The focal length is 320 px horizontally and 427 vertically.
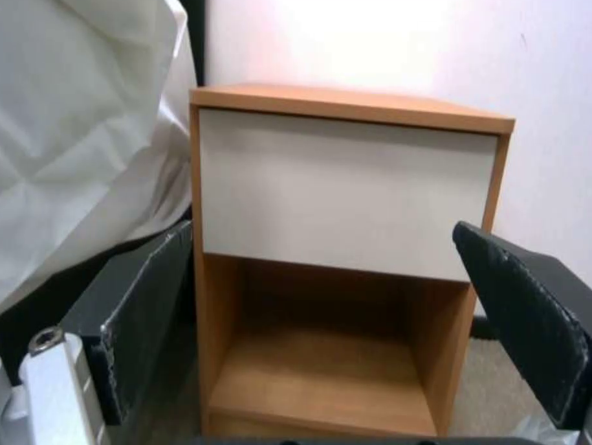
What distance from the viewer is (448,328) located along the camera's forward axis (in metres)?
0.484

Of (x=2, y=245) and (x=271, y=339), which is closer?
(x=2, y=245)

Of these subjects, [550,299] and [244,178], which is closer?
[550,299]

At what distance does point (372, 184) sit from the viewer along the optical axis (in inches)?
15.49

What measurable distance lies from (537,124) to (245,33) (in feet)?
2.113

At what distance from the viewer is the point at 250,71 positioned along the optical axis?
695mm

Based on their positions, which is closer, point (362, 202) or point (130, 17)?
point (130, 17)

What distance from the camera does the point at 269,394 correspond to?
0.538m

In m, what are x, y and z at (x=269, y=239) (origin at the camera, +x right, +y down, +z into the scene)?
(-0.035, 0.017, 0.422)

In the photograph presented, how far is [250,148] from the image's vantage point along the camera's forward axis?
39.3 centimetres

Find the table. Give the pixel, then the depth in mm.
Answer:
(344, 184), 396 mm

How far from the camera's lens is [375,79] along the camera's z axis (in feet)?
2.237

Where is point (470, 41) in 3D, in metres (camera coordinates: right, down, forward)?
(0.360, -0.280, 0.651)

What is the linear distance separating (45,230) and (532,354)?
0.253 m

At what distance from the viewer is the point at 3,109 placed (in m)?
0.172

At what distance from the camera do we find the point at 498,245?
0.325 ft

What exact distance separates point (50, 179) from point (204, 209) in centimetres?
22.1

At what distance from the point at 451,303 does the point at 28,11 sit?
524 millimetres
